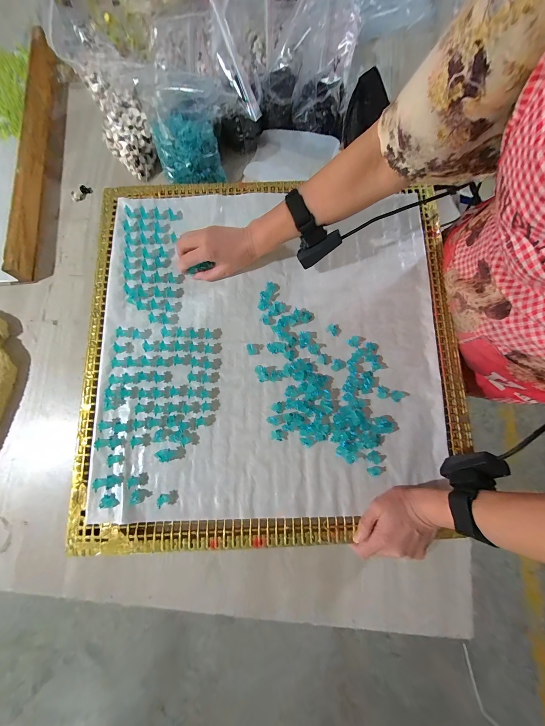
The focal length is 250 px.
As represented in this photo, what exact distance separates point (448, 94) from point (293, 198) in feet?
0.619

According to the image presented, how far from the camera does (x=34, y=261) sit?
0.471 metres

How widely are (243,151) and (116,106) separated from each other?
238 millimetres

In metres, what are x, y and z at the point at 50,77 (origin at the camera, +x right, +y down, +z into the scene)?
(-0.457, -0.589, 0.519)

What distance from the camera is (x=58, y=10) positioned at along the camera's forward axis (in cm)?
43.7

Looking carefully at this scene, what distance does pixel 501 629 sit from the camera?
3.605 ft

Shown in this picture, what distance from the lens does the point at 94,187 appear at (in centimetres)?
52.1

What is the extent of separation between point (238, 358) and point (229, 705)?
1.255m

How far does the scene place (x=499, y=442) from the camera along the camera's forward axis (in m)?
1.026

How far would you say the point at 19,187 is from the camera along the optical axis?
1.546 ft

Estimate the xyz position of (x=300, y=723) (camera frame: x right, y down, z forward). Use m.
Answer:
(0.097, 1.251, 0.874)

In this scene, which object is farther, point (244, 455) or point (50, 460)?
point (50, 460)

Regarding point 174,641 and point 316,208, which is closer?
point 316,208

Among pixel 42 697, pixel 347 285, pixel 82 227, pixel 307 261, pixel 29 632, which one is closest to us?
pixel 307 261

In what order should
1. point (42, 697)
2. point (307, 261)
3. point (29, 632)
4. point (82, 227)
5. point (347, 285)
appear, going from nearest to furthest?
point (307, 261)
point (347, 285)
point (82, 227)
point (42, 697)
point (29, 632)

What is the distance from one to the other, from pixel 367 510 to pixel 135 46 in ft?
3.450

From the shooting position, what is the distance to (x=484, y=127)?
0.225 meters

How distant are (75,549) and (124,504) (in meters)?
0.089

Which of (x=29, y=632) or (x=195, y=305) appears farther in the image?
(x=29, y=632)

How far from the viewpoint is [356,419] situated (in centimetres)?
38.9

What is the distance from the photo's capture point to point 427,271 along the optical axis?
1.407 feet

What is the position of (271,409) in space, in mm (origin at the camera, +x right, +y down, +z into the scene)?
(-1, 75, 405)

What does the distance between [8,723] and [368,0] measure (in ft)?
7.854
